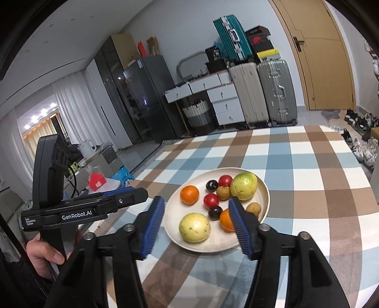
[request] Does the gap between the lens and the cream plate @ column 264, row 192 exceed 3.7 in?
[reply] Yep
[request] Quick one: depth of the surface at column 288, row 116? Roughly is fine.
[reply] Roughly 52 in
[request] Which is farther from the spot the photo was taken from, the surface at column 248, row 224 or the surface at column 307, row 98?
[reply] The surface at column 307, row 98
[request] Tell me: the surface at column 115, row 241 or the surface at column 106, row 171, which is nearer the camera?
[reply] The surface at column 115, row 241
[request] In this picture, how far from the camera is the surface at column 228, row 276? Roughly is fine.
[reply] Roughly 6 in
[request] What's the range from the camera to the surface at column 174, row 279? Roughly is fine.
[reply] Roughly 7 in
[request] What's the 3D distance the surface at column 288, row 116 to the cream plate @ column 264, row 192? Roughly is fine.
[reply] Roughly 61 in
